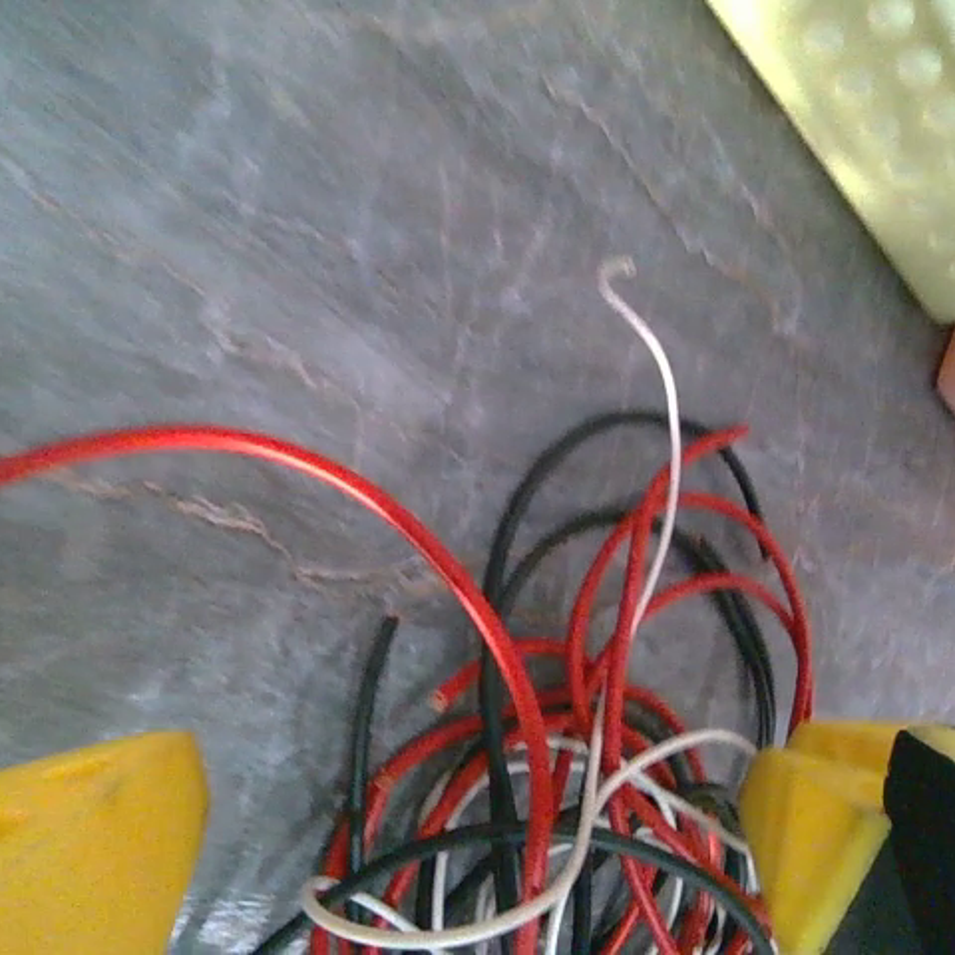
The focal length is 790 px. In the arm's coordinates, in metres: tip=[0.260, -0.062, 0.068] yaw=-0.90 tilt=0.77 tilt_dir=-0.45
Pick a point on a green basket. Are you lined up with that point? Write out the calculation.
Green basket: at (942, 108)
Where the gripper would land if lowered straight down: (324, 642)
Error right in the image ≈ 0.131 m
Error up in the image ≈ 0.102 m
Image right, in the arm's axes = (cos(yaw), sin(yaw)) = (cos(-0.90), sin(-0.90)) = (0.622, -0.783)
Image up, in the arm's axes = (-sin(yaw), cos(yaw)) = (0.783, 0.622)
Move = error right · image right + error up · image up = 0.131 · (0.622, -0.783) + 0.102 · (0.783, 0.622) = (0.161, -0.039) m
Target = tip + move = (0.260, -0.062) + (0.161, -0.039) = (0.421, -0.101) m
Length of the move = √(0.161² + (-0.039)²) = 0.166 m
Lined up (within 0.02 m)? 0.166 ≥ 0.02, so no
